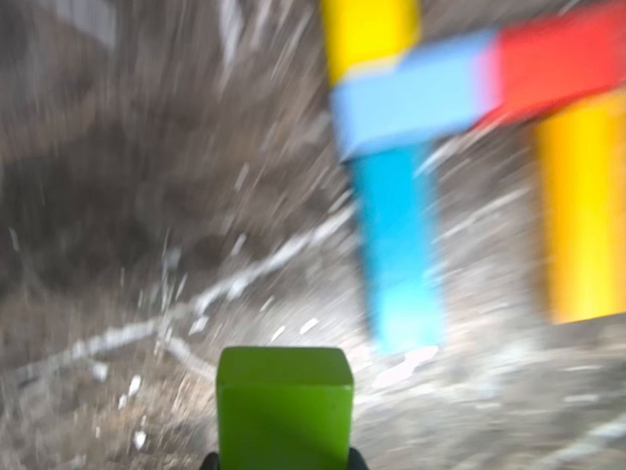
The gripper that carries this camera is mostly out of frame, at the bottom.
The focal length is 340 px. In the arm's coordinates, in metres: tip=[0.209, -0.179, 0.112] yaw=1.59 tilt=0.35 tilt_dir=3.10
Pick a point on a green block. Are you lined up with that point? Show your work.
Green block: pixel (283, 409)
Going straight down, the gripper lands at: (274, 465)
Offset right in the picture: about 0.001 m
Offset up in the picture: about 0.026 m
Picture right, in the arm's axes = (cos(yaw), sin(yaw)) = (cos(1.59), sin(1.59)) = (-0.019, 1.000)
Picture up, in the arm's axes = (-sin(yaw), cos(yaw)) = (-1.000, -0.019)
Move = offset right * picture right + offset up * picture up = 0.001 * (-0.019, 1.000) + 0.026 * (-1.000, -0.019) = (-0.026, 0.001) m
Goal = tip + move = (0.209, -0.179) + (-0.026, 0.001) = (0.183, -0.178) m
Distance to move = sqrt((-0.026)^2 + 0.001^2) = 0.026 m
Lined up (within 0.02 m)? 0.026 >= 0.02, so no
